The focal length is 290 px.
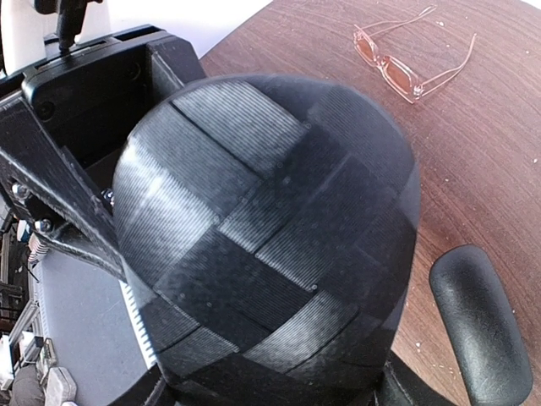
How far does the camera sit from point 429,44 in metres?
0.325

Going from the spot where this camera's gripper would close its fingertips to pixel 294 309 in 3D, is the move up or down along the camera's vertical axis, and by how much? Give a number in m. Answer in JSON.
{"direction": "up", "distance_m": 0.033}

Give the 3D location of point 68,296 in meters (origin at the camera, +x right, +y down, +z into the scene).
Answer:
(-0.441, 0.203, 0.480)

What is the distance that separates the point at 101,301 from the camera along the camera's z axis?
1.384 ft

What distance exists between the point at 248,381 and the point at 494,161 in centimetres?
31.4

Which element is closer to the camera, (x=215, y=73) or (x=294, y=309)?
(x=294, y=309)

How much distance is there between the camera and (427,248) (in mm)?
250

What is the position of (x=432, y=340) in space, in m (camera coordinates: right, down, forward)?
(0.146, 0.128, 0.216)

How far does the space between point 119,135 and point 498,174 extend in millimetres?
327

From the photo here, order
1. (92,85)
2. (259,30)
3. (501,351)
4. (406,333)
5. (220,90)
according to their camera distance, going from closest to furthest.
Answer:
(220,90)
(92,85)
(501,351)
(406,333)
(259,30)

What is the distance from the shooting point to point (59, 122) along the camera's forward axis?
0.275 ft

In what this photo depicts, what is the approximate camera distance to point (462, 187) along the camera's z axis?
0.825ft

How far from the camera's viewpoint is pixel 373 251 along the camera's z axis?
0.054m

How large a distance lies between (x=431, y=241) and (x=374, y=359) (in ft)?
0.743

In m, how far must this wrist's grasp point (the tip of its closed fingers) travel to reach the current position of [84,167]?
0.112

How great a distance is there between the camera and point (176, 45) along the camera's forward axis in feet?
0.344

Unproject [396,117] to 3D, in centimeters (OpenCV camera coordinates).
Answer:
(14.5, -10.1, 31.3)

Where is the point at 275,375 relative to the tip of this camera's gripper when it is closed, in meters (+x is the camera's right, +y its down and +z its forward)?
(-0.002, -0.015, -0.035)

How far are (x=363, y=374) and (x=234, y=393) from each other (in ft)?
0.110

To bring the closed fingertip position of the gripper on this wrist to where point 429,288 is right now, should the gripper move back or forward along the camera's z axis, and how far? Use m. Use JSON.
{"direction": "forward", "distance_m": 0.143}

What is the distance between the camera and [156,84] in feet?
0.345

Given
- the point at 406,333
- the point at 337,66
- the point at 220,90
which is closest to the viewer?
the point at 220,90

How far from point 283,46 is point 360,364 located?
0.492 metres

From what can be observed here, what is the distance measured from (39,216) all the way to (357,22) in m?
0.489

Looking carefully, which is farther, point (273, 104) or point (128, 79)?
point (128, 79)

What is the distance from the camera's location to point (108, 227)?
0.227 ft

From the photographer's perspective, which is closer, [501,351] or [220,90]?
[220,90]
